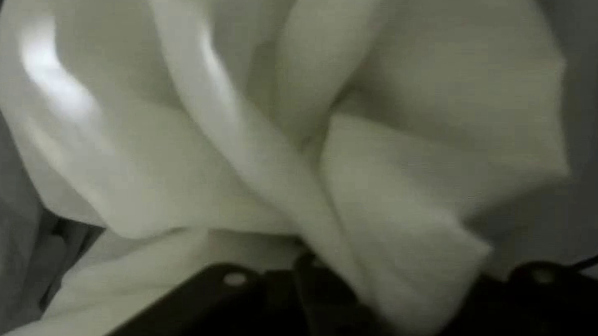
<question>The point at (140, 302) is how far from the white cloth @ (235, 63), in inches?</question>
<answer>2.2 inches.</answer>
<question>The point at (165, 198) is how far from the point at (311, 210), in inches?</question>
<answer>1.3 inches.</answer>
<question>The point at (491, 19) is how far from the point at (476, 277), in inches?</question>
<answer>2.1 inches.</answer>
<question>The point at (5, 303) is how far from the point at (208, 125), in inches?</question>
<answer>9.9 inches.</answer>
